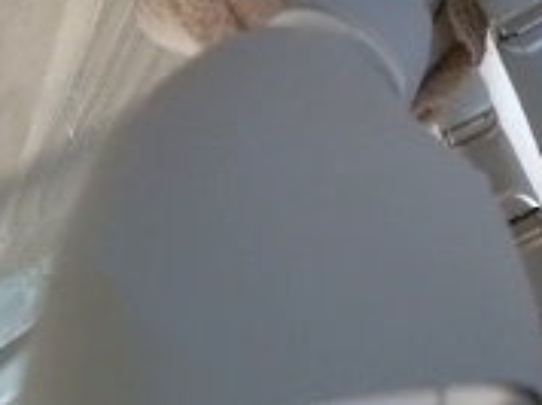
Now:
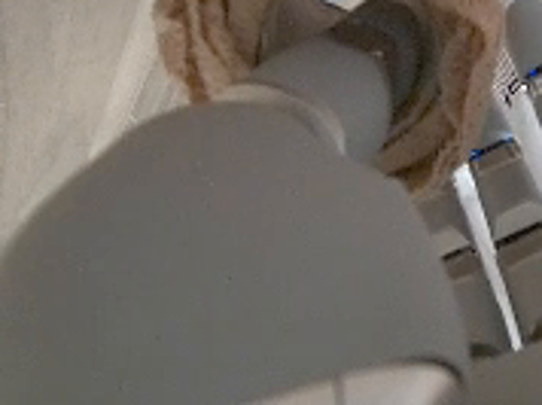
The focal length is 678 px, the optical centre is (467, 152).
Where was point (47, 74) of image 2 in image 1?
out of view
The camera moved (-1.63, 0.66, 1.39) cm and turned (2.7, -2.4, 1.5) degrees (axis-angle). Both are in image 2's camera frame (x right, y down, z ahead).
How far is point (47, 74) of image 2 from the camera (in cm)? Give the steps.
Match in image 1: out of view, so can't triangulate
Depth ≈ 18.4 cm
